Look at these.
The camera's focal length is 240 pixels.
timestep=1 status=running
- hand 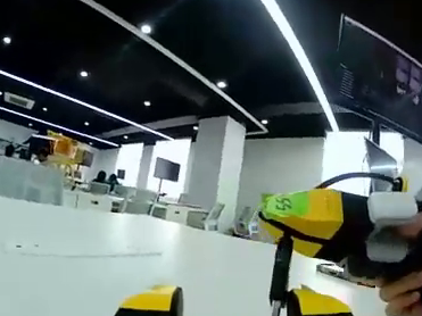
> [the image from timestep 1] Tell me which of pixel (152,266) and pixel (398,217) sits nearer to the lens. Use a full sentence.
Comparing how far pixel (152,266) and pixel (398,217) are from the camera, the nearer is pixel (398,217).
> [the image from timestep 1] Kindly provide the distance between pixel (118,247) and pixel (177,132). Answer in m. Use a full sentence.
Pixel (118,247) and pixel (177,132) sit about 5.93 m from each other.
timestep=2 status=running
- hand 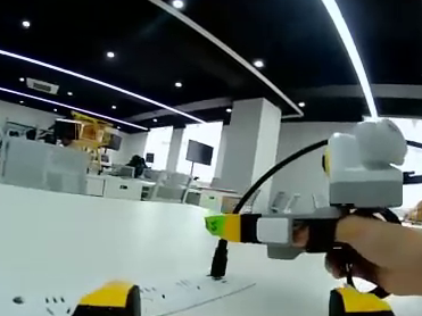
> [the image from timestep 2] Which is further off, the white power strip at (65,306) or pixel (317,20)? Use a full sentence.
Between the white power strip at (65,306) and pixel (317,20), the more distant from the lens is pixel (317,20).
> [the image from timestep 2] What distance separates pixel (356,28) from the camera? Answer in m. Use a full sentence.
The camera sees pixel (356,28) at a depth of 2.14 m.
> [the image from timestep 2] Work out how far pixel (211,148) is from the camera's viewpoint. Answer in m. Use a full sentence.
The depth of pixel (211,148) is 4.41 m.
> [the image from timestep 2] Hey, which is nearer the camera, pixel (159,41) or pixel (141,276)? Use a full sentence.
Of pixel (159,41) and pixel (141,276), the shallower in depth is pixel (141,276).
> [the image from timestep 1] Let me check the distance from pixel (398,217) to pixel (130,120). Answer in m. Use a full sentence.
The real-world distance between pixel (398,217) and pixel (130,120) is approximately 6.41 m.
